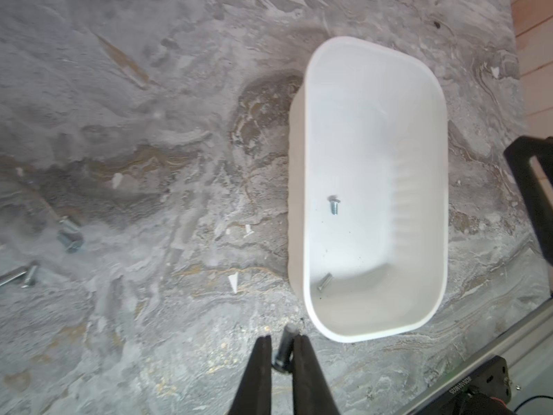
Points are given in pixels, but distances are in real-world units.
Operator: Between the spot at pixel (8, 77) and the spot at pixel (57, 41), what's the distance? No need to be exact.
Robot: 0.04 meters
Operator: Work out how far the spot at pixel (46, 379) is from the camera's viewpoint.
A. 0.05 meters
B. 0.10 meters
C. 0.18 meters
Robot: C
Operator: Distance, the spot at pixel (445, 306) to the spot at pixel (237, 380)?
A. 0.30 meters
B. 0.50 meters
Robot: A
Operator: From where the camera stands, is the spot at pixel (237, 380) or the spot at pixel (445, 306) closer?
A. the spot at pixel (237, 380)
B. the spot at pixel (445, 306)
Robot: A
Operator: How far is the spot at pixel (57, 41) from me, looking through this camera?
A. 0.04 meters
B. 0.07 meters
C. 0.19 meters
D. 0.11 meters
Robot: C
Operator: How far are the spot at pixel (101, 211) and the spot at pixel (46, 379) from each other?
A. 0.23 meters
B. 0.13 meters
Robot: B
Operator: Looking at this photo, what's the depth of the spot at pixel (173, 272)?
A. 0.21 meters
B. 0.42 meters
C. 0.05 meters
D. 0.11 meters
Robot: A
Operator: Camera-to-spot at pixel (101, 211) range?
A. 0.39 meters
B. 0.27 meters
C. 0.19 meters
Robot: C
